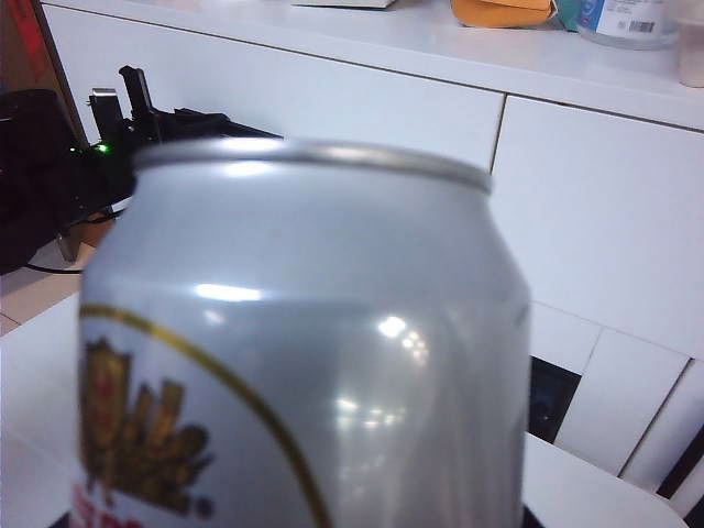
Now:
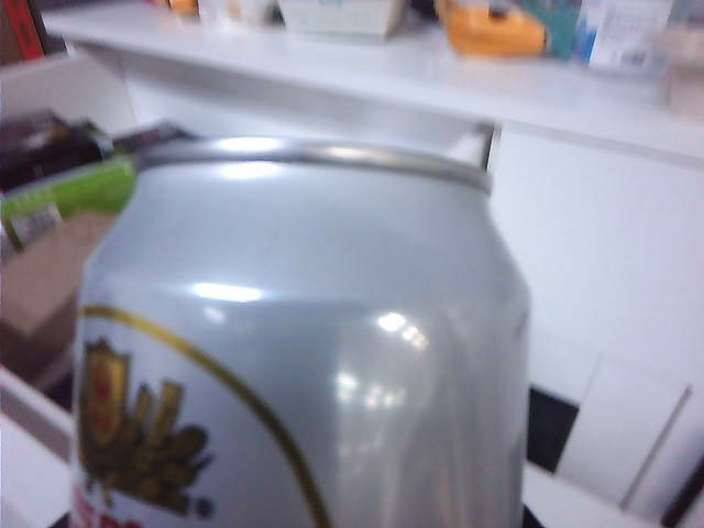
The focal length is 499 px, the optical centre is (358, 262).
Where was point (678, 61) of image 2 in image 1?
[687, 26]
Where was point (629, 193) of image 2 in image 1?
[636, 162]
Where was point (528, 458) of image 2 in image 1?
[528, 430]
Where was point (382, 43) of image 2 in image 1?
[382, 12]
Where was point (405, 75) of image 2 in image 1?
[408, 42]
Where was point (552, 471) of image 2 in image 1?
[551, 443]
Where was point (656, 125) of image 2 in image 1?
[664, 93]
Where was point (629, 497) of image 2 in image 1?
[628, 468]
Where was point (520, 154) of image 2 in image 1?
[525, 124]
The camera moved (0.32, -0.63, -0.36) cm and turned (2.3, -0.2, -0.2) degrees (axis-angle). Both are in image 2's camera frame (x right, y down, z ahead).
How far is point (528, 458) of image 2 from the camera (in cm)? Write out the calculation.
In image 1: (528, 430)
Lens distortion: small
With the camera's turn undone = (528, 430) rotated by (-2.3, 0.2, 0.2) degrees = (532, 453)
Shift in y = 453 − 458 = -5 px, too small to triangulate
Depth ≈ 57.8 cm
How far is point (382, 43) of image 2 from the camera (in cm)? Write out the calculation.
In image 1: (382, 12)
Lens distortion: small
With the camera's turn undone = (382, 12) rotated by (-2.3, 0.2, 0.2) degrees = (384, 37)
Shift in y = 37 − 43 = -6 px, too small to triangulate
Depth ≈ 53.3 cm
